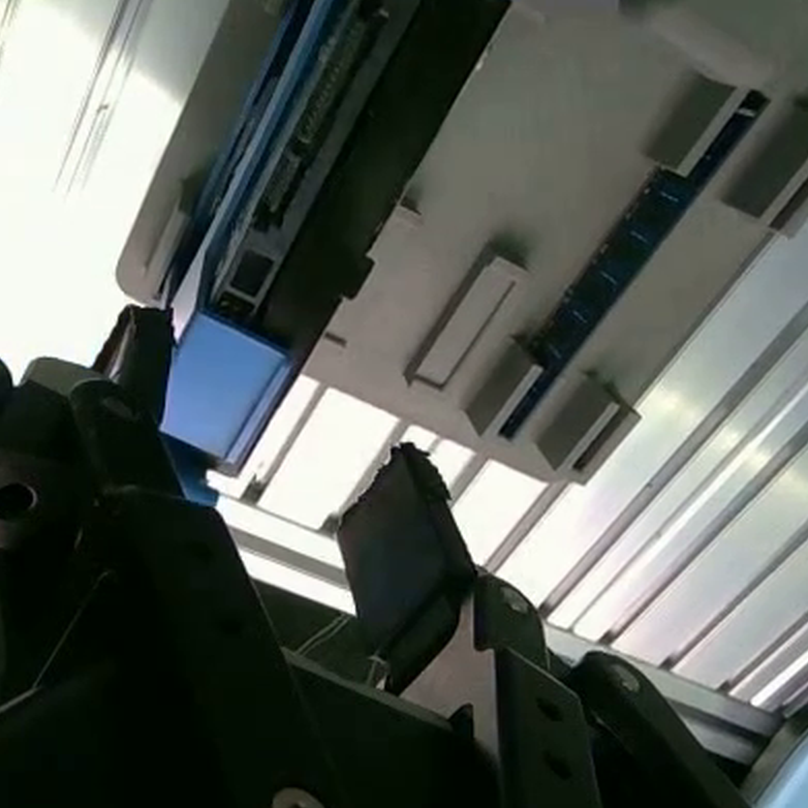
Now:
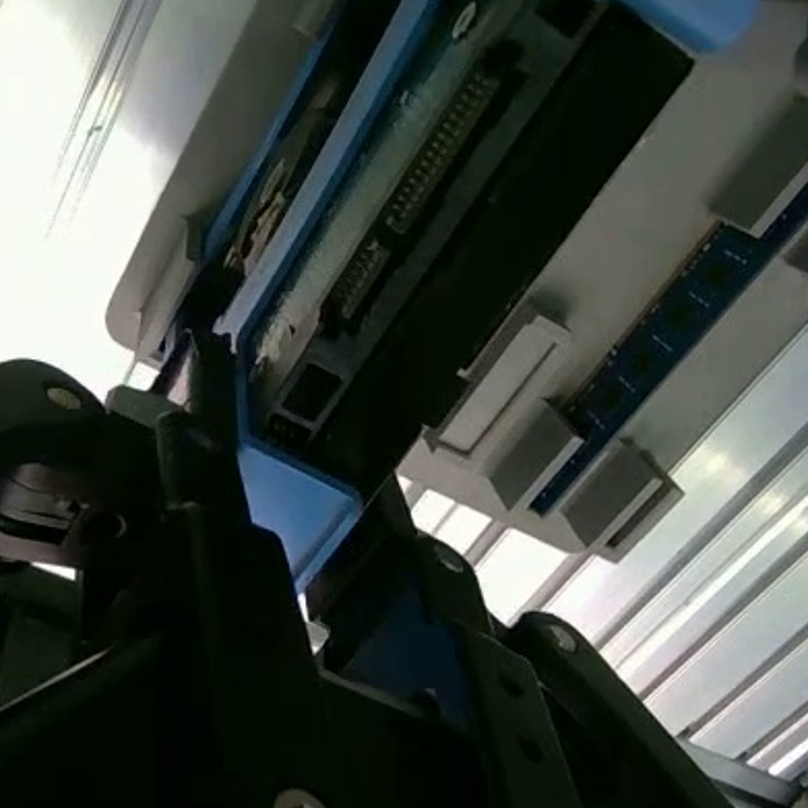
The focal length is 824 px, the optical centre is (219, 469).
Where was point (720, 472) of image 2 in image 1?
[682, 402]
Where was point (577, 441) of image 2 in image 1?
[537, 369]
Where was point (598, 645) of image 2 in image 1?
[580, 575]
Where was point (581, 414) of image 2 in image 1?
[543, 347]
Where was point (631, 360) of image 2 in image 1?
[582, 295]
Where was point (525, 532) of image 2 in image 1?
[504, 463]
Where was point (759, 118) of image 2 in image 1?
[685, 73]
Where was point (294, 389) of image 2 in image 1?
[238, 271]
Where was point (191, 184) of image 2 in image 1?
[184, 152]
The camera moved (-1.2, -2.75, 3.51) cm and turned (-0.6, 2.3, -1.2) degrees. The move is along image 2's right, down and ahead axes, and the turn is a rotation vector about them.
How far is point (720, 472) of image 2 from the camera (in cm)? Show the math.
Match in image 1: (682, 402)
Lens distortion: small
Corrected for the turn = (682, 402) rotated by (0.6, -2.3, 1.2) degrees = (641, 404)
Shift in x = 641 − 720 = -79 px
Pixels from centre = 641 − 219 = 422 px
Depth = (focal length × move right − pixels from centre × move ahead) / shift = (824 × (-1.2) − 422 × 3.51) / (-79) = (-988.8 − 1481.22) / (-79) = -2470.02 / (-79) = 31.3 cm
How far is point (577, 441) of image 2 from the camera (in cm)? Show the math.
Match in image 1: (537, 369)
Lens distortion: small
Corrected for the turn = (537, 369) rotated by (0.6, -2.3, 1.2) degrees = (502, 368)
Shift in x = 502 − 577 = -75 px
Pixels from centre = 502 − 219 = 283 px
Depth = (focal length × move right − pixels from centre × move ahead) / shift = (824 × (-1.2) − 283 × 3.51) / (-75) = (-988.8 − 993.33) / (-75) = -1982.13 / (-75) = 26.4 cm
